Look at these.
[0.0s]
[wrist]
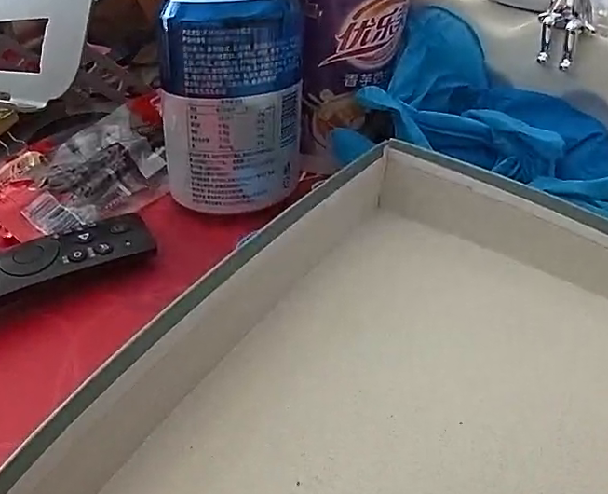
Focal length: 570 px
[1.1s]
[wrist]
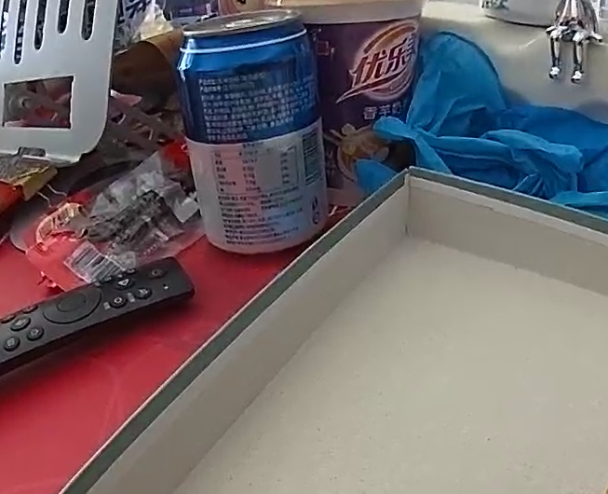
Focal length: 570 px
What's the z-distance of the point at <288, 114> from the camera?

Roughly 24.6 cm.

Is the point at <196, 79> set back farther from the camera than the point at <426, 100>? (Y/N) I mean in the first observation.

N.

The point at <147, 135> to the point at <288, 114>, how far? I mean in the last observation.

Roughly 13.6 cm.

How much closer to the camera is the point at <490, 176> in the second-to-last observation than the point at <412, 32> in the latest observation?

4.0 cm.

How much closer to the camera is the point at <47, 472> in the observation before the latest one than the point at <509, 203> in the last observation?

11.3 cm.

